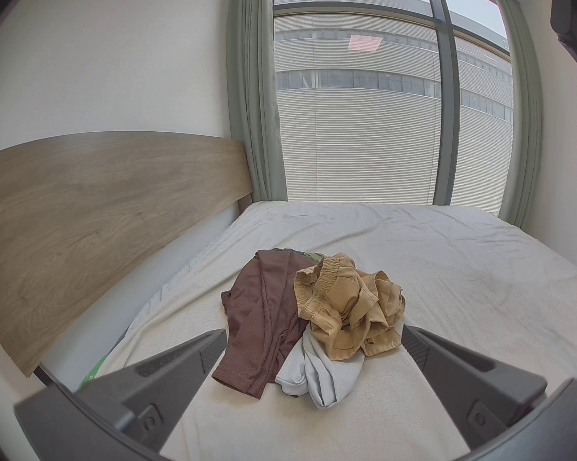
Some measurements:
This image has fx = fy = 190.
Please report how much more distance separates the camera from the surface at (x=347, y=95) than from the surface at (x=205, y=169). Round it. Reply in plain English.
The extra depth of the surface at (x=347, y=95) over the surface at (x=205, y=169) is 32 centimeters.
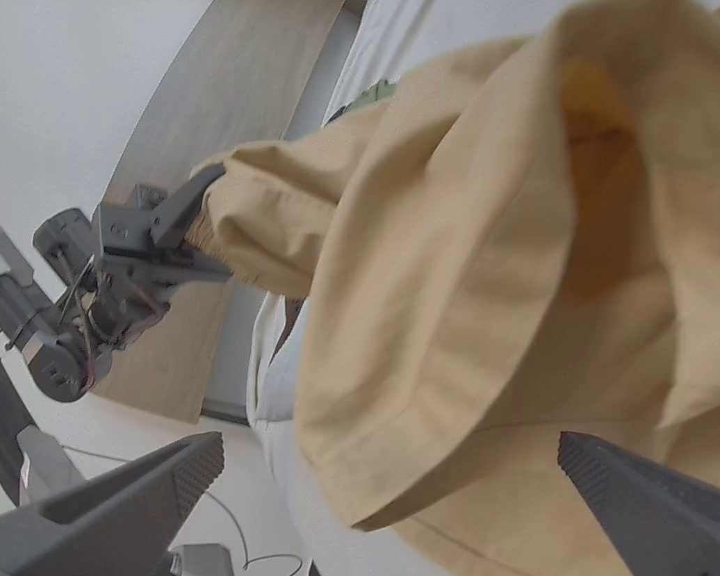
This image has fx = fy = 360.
Please report how much more distance separates the camera from the surface at (x=256, y=25) than from the surface at (x=246, y=244). Round it. Reply in plain English.
The extra depth of the surface at (x=256, y=25) over the surface at (x=246, y=244) is 73 centimeters.
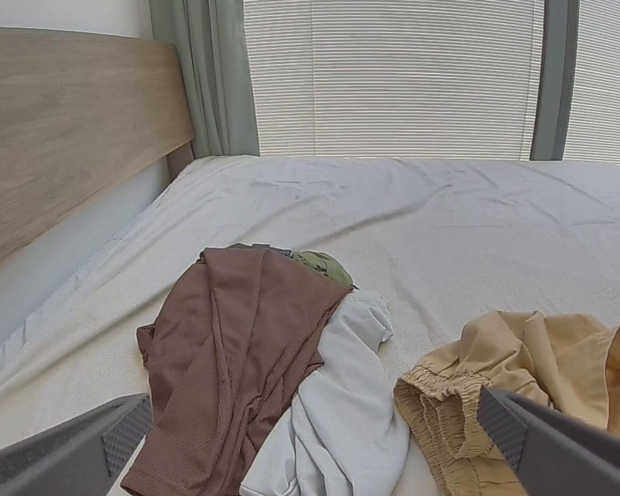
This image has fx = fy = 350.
Please report how much more distance separates the camera from the surface at (x=184, y=332) than from the surface at (x=265, y=471). Round it. Reply in plain English.
The extra depth of the surface at (x=184, y=332) over the surface at (x=265, y=471) is 16 centimeters.
